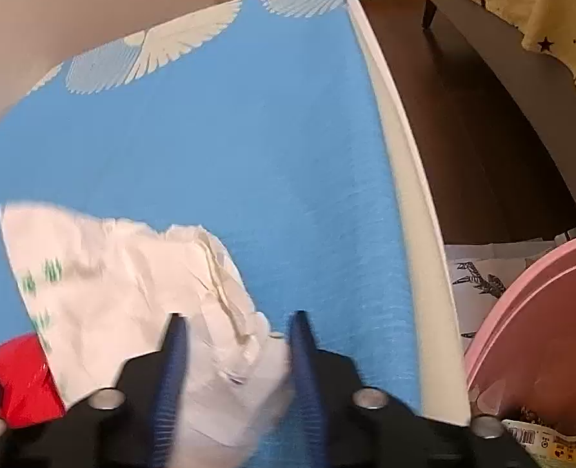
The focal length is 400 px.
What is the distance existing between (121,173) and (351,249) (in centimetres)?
17.2

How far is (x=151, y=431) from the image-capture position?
6.8cm

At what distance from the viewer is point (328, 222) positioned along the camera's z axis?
0.548ft

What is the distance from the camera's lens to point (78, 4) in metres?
0.57

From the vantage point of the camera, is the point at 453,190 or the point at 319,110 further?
the point at 453,190

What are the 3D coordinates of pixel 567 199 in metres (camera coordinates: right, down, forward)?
(0.463, -0.053, 0.530)

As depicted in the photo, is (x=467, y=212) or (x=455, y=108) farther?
(x=455, y=108)

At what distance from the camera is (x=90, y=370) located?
0.12 metres

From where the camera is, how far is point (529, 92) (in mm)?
452

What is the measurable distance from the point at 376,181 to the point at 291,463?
4.54 inches

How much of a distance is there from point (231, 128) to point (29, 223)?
0.14 m

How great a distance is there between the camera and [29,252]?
136mm

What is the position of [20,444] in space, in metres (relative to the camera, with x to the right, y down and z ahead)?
(-0.052, 0.043, 0.058)

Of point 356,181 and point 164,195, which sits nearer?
point 356,181

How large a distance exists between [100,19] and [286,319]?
0.77 meters

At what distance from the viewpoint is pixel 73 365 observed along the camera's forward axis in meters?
0.12

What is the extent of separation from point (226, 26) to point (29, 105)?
0.28 meters

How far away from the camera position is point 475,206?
1.937 ft

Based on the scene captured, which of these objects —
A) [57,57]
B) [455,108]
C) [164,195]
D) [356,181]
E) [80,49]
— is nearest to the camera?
[356,181]

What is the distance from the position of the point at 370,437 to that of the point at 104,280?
0.357 feet

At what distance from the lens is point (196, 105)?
28.3cm

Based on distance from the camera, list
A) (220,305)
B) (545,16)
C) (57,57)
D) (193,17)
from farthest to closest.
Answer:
1. (57,57)
2. (193,17)
3. (545,16)
4. (220,305)

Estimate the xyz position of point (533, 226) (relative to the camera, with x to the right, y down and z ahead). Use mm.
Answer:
(379, -10, 525)
